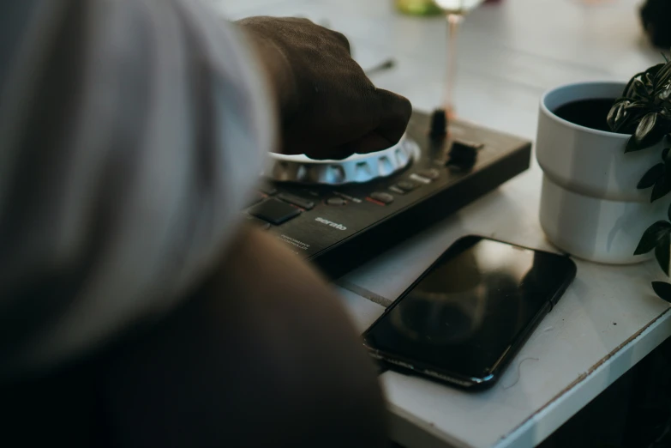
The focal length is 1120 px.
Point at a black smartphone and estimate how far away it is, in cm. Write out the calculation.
Pixel: (470, 311)
Edges: (379, 360), (567, 257)
Size in the image = √((567 − 379)² + (360 − 257)²) = 214 px
Real size ≈ 12.7 cm
Depth = focal length × real size ÷ size in the image = 1120 × 12.7 ÷ 214 = 66.5 cm
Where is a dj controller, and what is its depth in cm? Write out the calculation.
Pixel: (381, 191)
Edges: (255, 222), (530, 145)
Size in the image = √((530 − 255)² + (222 − 145)²) = 286 px
Real size ≈ 19.9 cm
Depth = focal length × real size ÷ size in the image = 1120 × 19.9 ÷ 286 = 77.9 cm
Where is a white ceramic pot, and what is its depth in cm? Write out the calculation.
Pixel: (592, 182)
Edges: (565, 86), (616, 263)
Size in the image = √((616 − 565)² + (263 − 86)²) = 184 px
Real size ≈ 11.8 cm
Depth = focal length × real size ÷ size in the image = 1120 × 11.8 ÷ 184 = 71.8 cm
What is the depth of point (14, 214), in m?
0.424
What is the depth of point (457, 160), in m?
0.811
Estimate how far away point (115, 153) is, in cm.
42.6
